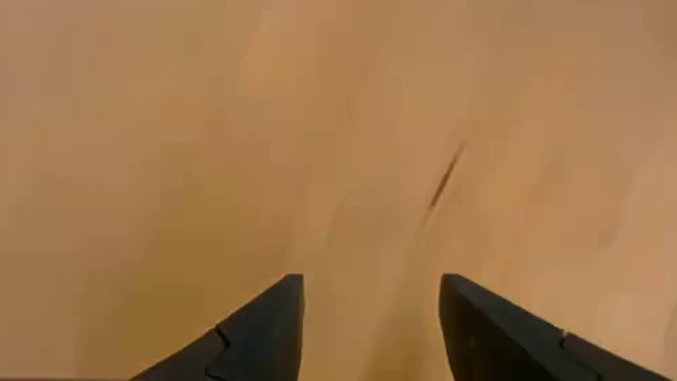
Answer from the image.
Of pixel 505,332 and pixel 481,79, the more remote from the camera is pixel 481,79.
Of pixel 44,154 and pixel 213,85, the more remote from the camera is pixel 213,85.
From the lens, pixel 362,339 is about 0.183 meters away.
The camera sees pixel 64,156 at a depth of 0.158 meters.
Pixel 133,219 has a depth from the camera of 0.162 meters.
